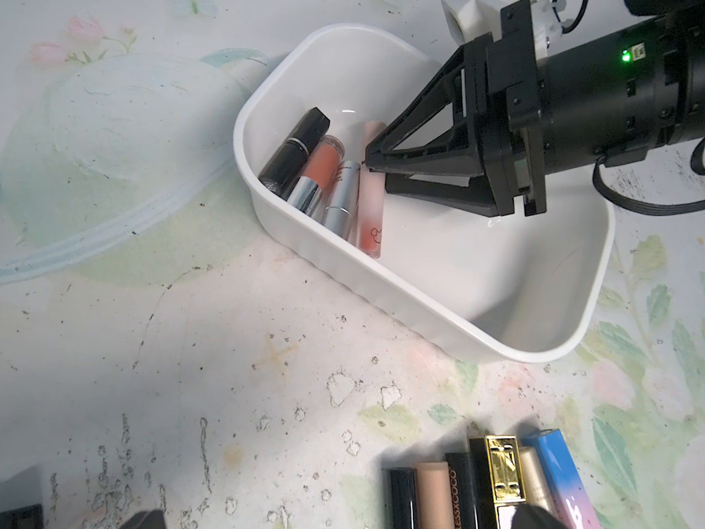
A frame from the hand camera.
Hey, which is nearer the camera, pixel column 639, row 49 or pixel column 381, row 202? Use a full sentence.
In this photo, of pixel column 639, row 49 and pixel column 381, row 202, the one closer to the camera is pixel column 639, row 49.

Hey, which is nearer the camera, the storage box at column 513, row 271 or pixel column 38, row 367? Use a full sentence.
In this photo, of the storage box at column 513, row 271 and pixel column 38, row 367, the one closer to the camera is pixel column 38, row 367.

Hey, which is nearer the camera, pixel column 345, row 134 or pixel column 66, row 300? Use a full sentence.
In this photo, of pixel column 345, row 134 and pixel column 66, row 300, the one closer to the camera is pixel column 66, row 300.

distance pixel column 381, row 202 and the storage box at column 513, row 271
Use a full sentence.
The 3D distance between pixel column 381, row 202 and the storage box at column 513, row 271 comes to 12.7cm.

What depth would a depth sensor at the camera report for pixel column 65, row 247? Use a full sentence.
In this image, the depth of pixel column 65, row 247 is roughly 24.4cm.

Estimate how far from the lens pixel column 417, row 374 is. Use a full sentence.
Pixel column 417, row 374 appears at a camera distance of 26.2cm.

How far are pixel column 38, row 367 and pixel column 66, row 300 from each other? Use a full sentence.
The straight-line distance between pixel column 38, row 367 and pixel column 66, row 300 is 4.2cm.

